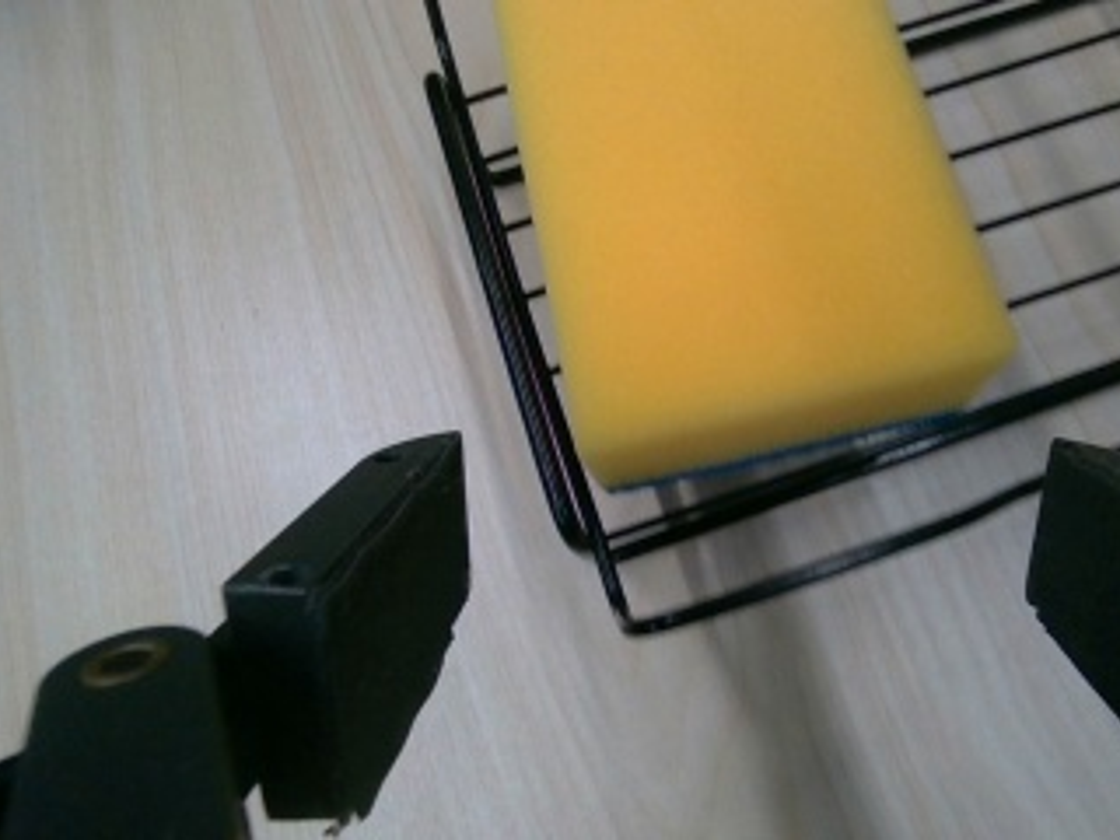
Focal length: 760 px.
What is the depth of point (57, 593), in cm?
18.0
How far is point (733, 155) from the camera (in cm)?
12.5
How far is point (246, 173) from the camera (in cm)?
21.2
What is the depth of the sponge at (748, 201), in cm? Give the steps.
True span ≈ 6.9 cm
Opposite edges: (539, 248), (945, 158)
Span in pixels = √((945 − 539)² + (248 − 158)²) = 416 px
Distance from the camera = focal length × true span ÷ span in pixels = 760 × 6.9 ÷ 416 = 12.6 cm
